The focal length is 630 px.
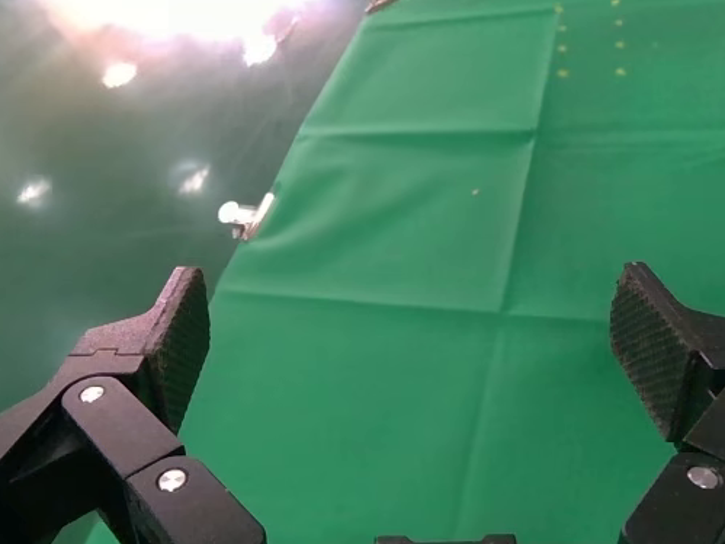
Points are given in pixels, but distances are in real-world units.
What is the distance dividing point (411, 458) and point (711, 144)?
1.538 feet

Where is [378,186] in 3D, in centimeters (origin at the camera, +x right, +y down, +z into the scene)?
(1.9, -10.3, 75.8)

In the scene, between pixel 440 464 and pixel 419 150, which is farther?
pixel 419 150

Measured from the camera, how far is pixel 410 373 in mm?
600

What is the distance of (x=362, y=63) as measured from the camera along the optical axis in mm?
921

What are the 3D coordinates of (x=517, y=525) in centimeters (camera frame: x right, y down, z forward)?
(12.2, 19.9, 50.1)

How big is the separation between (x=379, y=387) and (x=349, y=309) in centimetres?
9.7

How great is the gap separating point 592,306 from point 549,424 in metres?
0.128

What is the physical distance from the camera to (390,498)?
0.533 metres

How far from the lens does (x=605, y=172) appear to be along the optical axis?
2.276 ft

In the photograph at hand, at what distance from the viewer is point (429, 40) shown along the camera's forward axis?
92.1 cm

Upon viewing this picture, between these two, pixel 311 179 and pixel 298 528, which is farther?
pixel 311 179

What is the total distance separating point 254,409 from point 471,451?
208mm

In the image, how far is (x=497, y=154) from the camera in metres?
0.748

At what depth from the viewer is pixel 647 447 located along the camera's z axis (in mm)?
516

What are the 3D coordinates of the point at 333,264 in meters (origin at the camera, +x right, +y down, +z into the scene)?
(-0.032, -0.009, 0.699)

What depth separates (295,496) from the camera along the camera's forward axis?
0.549 m

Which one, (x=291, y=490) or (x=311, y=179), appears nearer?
(x=291, y=490)

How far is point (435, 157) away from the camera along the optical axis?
76.8cm

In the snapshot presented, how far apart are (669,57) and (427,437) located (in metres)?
0.569

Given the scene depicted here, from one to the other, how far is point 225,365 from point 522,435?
0.298m
